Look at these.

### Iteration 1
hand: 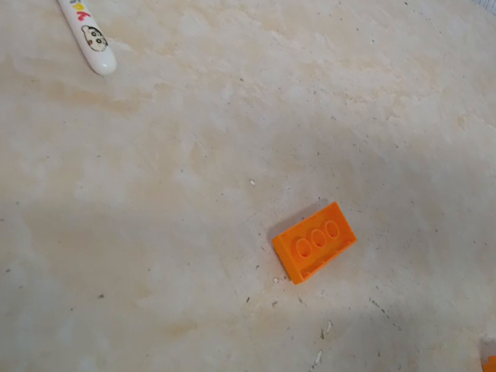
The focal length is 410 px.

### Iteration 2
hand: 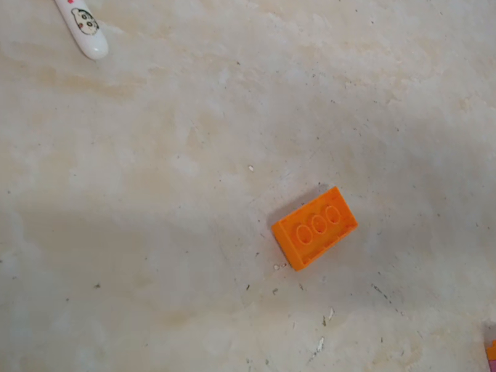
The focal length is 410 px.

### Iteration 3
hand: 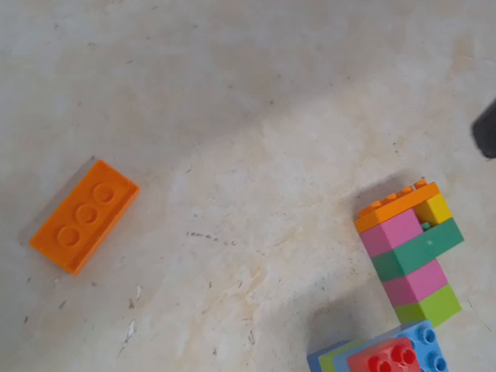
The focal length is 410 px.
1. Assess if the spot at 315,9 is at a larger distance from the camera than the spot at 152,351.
Yes
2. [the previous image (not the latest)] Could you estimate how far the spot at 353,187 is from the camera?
About 12.7 inches
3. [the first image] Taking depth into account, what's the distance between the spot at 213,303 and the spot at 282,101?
About 6.5 inches
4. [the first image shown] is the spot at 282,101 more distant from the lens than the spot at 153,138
Yes
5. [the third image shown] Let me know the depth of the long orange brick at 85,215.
About 10.1 inches
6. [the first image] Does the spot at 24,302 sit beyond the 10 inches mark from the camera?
No
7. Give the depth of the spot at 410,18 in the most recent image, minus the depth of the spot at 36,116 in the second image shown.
7.5 inches
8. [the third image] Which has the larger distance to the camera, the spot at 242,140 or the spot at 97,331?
The spot at 242,140
